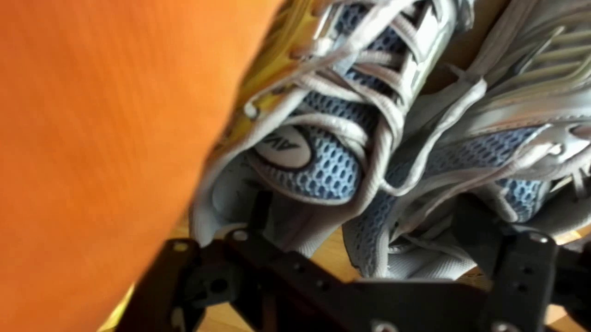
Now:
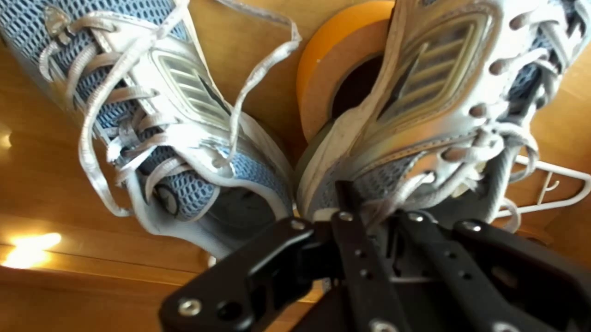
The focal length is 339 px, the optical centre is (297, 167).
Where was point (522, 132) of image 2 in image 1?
out of view
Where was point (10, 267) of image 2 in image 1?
out of view
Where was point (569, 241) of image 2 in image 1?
out of view
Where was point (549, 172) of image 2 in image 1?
out of view
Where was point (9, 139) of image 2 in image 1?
hidden
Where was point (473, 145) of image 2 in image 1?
out of view
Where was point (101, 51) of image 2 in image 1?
hidden
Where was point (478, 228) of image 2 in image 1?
on the gripper
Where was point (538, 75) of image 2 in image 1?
out of view
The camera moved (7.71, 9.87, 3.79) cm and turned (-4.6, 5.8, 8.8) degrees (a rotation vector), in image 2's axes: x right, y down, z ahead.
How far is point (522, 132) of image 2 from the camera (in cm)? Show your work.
In image 1: out of view, so can't triangulate
Depth ≈ 13.3 cm
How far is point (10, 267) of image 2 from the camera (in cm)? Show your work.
In image 1: out of view, so can't triangulate
Depth ≈ 30.3 cm
